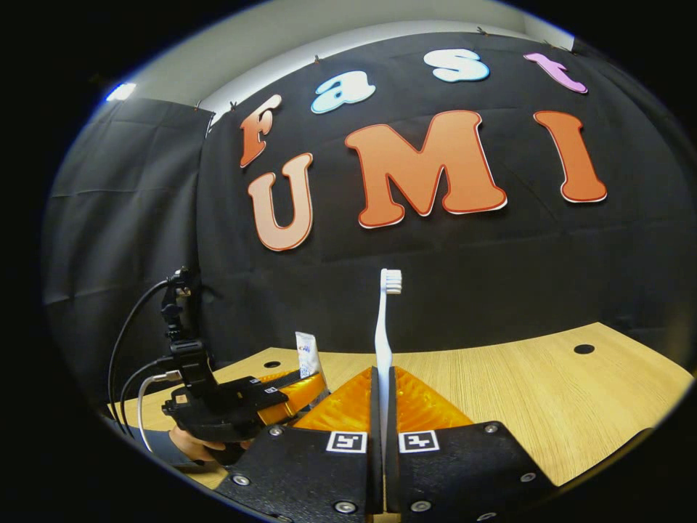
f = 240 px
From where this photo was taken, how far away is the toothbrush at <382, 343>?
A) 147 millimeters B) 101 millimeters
A) 147 millimeters
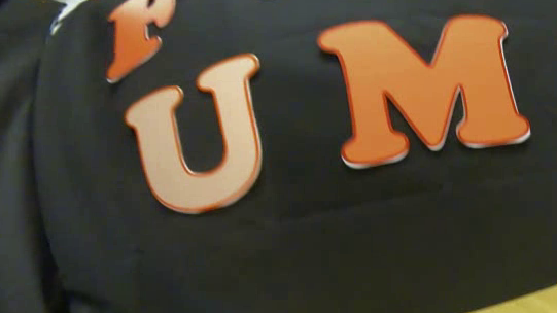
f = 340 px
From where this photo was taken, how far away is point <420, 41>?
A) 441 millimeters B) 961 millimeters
A) 441 millimeters
